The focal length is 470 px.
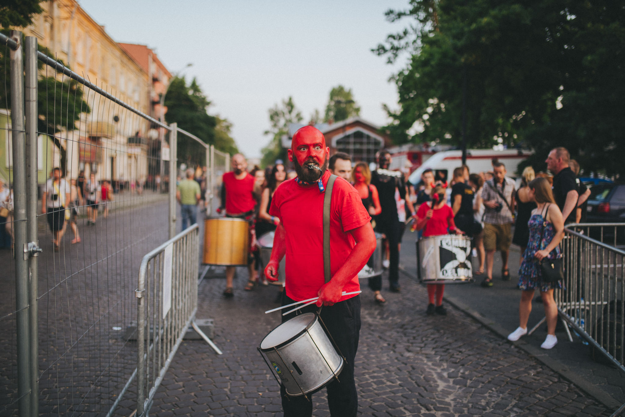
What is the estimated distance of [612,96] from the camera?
40.0 feet

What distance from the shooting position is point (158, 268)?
3398 millimetres

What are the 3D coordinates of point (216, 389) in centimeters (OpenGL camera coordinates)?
(-76, -142, -369)

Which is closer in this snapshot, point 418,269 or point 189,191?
point 418,269

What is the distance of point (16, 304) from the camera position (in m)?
2.10

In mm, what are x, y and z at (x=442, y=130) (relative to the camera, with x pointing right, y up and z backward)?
(7349, 4418, -26516)

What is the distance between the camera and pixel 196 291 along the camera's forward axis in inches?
194

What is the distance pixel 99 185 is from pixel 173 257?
0.88 m

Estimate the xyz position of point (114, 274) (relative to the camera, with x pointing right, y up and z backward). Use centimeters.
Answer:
(-136, -45, -324)

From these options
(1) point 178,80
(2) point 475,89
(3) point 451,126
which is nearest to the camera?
(2) point 475,89

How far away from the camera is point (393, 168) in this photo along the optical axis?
29.6 metres

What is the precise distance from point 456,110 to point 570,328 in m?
17.6

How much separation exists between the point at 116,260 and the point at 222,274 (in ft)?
16.8

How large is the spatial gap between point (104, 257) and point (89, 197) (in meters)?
0.42

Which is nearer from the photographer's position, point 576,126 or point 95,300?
point 95,300

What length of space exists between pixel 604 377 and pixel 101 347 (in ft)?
13.8

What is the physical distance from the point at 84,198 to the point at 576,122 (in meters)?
14.4

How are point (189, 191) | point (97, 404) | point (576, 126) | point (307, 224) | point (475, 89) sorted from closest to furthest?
point (307, 224)
point (97, 404)
point (189, 191)
point (576, 126)
point (475, 89)

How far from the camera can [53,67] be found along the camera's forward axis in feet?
7.63

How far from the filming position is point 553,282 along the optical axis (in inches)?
175

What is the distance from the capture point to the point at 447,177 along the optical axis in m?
21.1

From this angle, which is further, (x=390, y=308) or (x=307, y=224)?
(x=390, y=308)

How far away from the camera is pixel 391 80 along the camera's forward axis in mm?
27734
